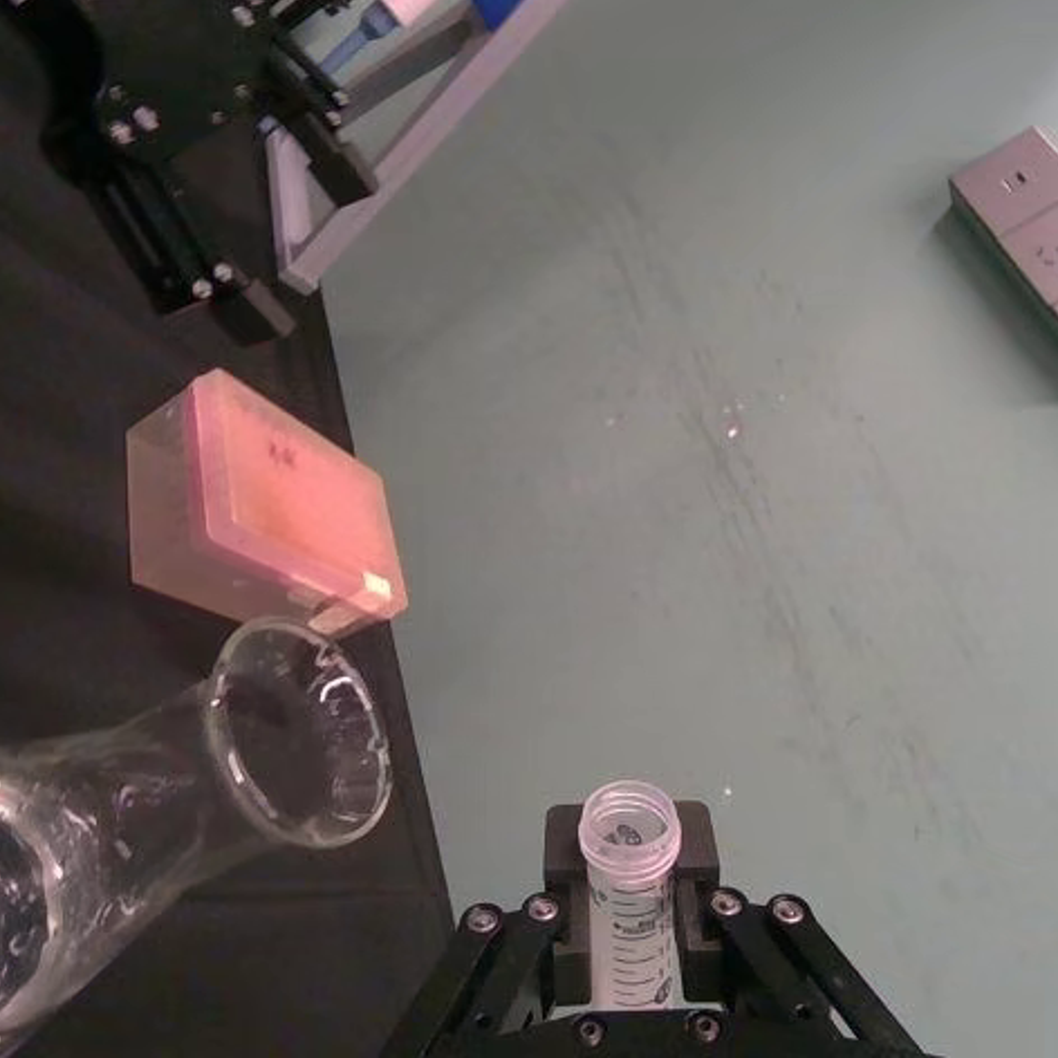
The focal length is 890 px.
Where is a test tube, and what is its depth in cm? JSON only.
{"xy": [628, 832], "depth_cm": 14.8}
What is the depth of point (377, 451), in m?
1.038
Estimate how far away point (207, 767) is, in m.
0.148
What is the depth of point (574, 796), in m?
0.798
